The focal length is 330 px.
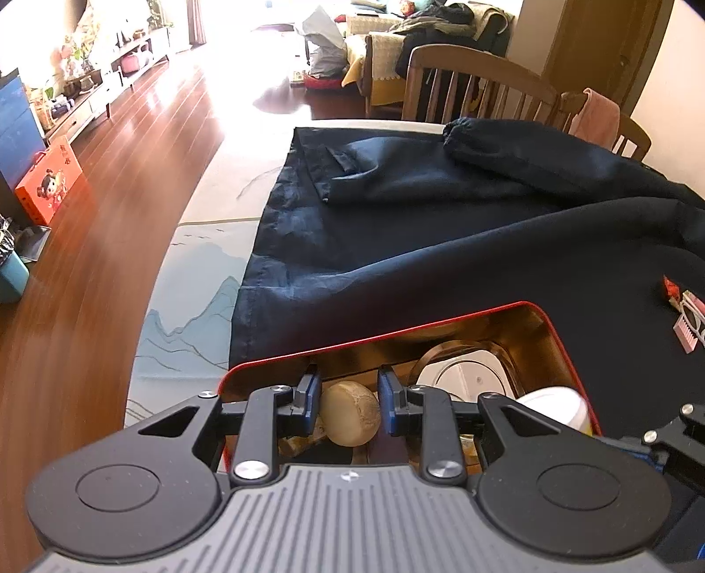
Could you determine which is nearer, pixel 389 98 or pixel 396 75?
pixel 396 75

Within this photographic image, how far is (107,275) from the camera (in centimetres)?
107.7

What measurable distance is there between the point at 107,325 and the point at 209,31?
3831 millimetres

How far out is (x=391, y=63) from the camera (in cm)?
134.6

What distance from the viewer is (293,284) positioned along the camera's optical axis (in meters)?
0.22

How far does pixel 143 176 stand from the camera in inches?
56.57

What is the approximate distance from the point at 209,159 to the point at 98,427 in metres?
1.37

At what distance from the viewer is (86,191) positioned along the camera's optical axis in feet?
4.45

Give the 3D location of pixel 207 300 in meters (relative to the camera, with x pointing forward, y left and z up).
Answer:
(0.219, 0.099, -0.005)

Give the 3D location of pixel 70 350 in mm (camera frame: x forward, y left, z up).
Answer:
(872, 1008, -205)

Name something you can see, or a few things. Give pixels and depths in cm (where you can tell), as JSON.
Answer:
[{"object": "tan ball", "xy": [350, 419], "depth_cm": 13.4}, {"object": "red-rimmed tin", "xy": [569, 353]}]

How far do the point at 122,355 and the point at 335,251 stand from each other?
3.355ft

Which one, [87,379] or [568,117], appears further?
[87,379]

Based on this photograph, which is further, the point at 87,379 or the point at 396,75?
the point at 396,75

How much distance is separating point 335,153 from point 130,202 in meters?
1.50

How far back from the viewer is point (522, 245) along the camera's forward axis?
221mm

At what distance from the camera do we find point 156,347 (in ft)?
0.64

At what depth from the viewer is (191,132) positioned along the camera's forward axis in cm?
169.7
